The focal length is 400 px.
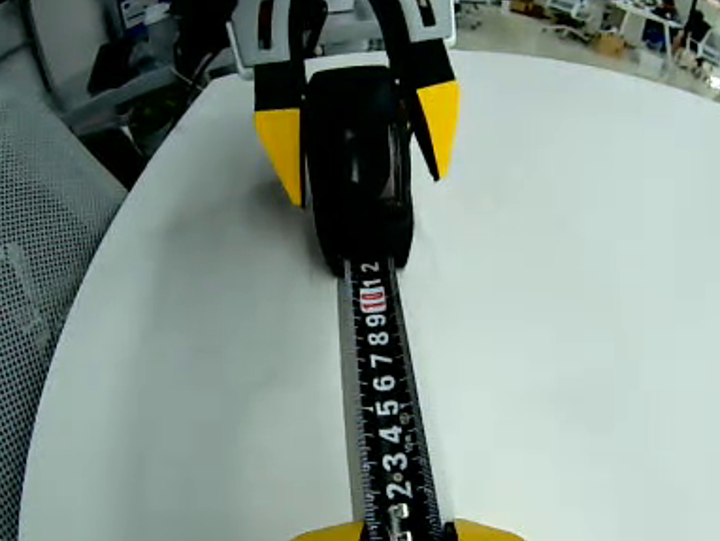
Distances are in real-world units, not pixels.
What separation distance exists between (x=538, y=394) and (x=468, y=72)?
0.369 metres

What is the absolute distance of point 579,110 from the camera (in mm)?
327

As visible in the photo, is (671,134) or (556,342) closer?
(556,342)

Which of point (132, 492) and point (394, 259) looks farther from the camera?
point (394, 259)

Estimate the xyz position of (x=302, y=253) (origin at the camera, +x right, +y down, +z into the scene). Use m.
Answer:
(-0.031, -0.009, 0.211)

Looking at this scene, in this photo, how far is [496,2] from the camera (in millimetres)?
3762

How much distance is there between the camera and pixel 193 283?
205 mm

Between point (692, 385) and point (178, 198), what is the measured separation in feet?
1.093

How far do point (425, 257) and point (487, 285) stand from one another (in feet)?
0.115

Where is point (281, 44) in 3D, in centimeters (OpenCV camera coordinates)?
(-3.8, -10.3, 15.8)

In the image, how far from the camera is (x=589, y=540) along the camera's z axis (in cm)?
10.2

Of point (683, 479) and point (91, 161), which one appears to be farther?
point (91, 161)

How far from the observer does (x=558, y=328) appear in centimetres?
16.5

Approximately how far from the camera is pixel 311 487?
129mm

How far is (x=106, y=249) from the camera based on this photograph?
0.780ft

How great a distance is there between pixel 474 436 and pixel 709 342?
0.480ft

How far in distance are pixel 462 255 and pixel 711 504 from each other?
17.3 centimetres

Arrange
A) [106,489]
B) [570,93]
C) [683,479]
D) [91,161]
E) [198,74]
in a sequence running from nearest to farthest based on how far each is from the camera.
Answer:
1. [683,479]
2. [106,489]
3. [91,161]
4. [570,93]
5. [198,74]

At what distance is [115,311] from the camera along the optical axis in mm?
198

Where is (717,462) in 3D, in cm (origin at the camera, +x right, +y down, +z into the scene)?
(15.7, 8.0, 10.8)

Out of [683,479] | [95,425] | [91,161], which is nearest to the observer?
[683,479]

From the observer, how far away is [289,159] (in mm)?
184

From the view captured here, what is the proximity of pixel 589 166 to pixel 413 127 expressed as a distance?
15.8cm
